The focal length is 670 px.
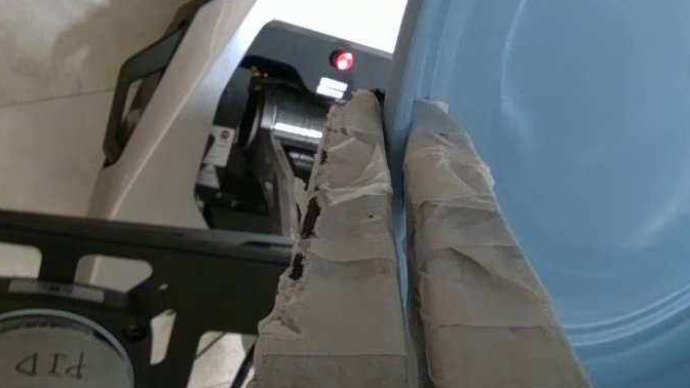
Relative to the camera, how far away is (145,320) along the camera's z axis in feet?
1.088

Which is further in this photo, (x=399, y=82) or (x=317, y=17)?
(x=317, y=17)

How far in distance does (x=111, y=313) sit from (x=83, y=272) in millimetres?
29

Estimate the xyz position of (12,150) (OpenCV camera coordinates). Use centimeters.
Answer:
(-56.5, -7.5, 112.4)

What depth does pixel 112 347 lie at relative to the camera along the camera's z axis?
30.8cm

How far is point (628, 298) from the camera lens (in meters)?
0.205

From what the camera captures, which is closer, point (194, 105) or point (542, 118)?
point (542, 118)

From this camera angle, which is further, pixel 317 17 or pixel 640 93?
pixel 317 17

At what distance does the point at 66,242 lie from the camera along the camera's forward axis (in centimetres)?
31.7

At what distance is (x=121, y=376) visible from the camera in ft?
0.990

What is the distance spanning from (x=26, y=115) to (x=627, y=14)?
1117 millimetres

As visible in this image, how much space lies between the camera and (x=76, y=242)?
12.51 inches

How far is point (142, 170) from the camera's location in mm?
940

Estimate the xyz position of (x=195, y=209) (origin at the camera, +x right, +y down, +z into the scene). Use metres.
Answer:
(-0.224, 0.022, 1.005)

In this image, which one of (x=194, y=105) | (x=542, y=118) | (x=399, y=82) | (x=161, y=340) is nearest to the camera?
(x=399, y=82)

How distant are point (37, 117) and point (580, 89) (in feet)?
3.622

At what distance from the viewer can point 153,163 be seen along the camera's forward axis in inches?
37.13

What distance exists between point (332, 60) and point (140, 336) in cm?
69.3

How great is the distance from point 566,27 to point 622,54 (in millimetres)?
21

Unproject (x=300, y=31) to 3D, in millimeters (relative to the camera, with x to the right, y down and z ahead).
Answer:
(-63, -232, 936)

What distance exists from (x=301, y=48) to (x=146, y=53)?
21.6cm

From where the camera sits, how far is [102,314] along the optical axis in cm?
31.2

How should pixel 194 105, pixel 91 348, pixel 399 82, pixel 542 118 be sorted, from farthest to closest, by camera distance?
1. pixel 194 105
2. pixel 91 348
3. pixel 542 118
4. pixel 399 82
